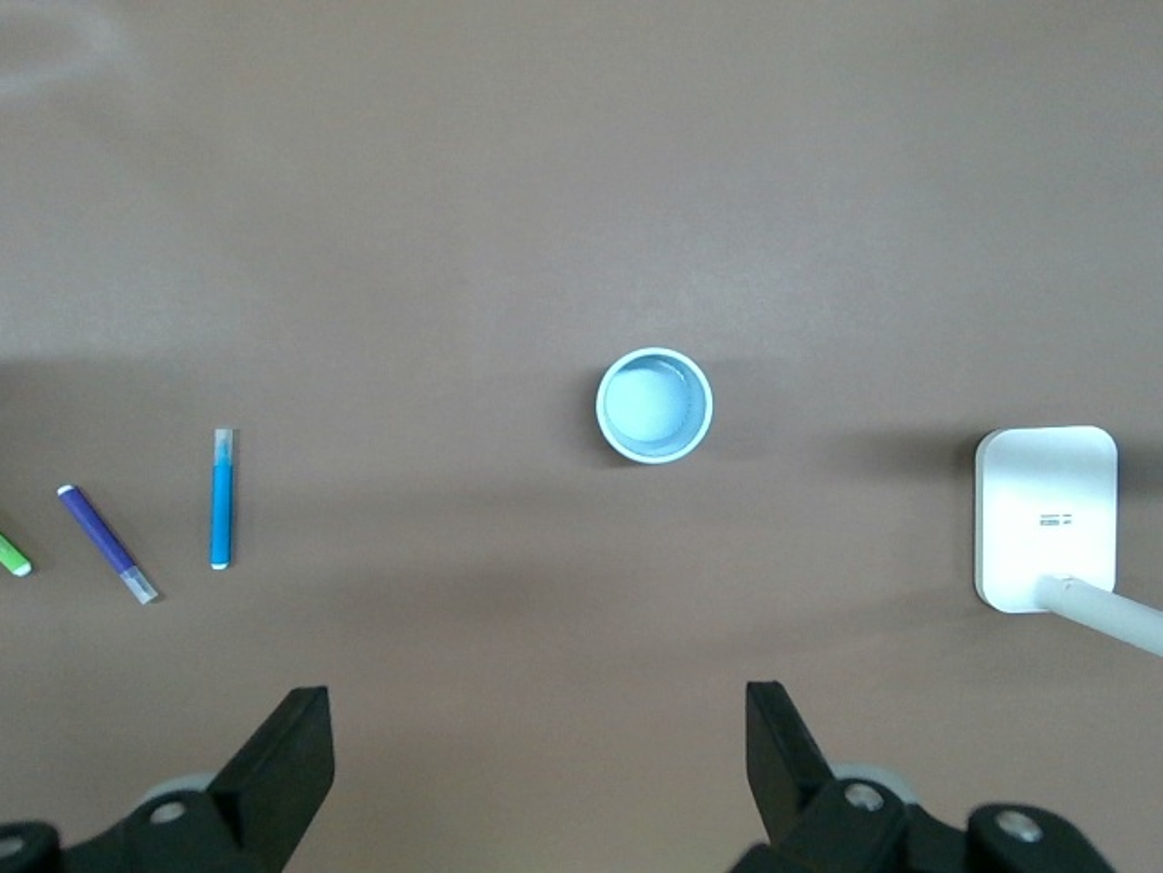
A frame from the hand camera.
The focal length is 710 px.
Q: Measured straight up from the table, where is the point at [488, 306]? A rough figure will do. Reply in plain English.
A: The point at [488, 306] is 0 millimeters above the table.
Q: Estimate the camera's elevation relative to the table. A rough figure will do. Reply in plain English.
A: The camera is 646 millimeters above the table.
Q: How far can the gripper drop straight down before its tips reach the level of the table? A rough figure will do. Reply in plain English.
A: The tool tip's height over the table is 488 millimeters.
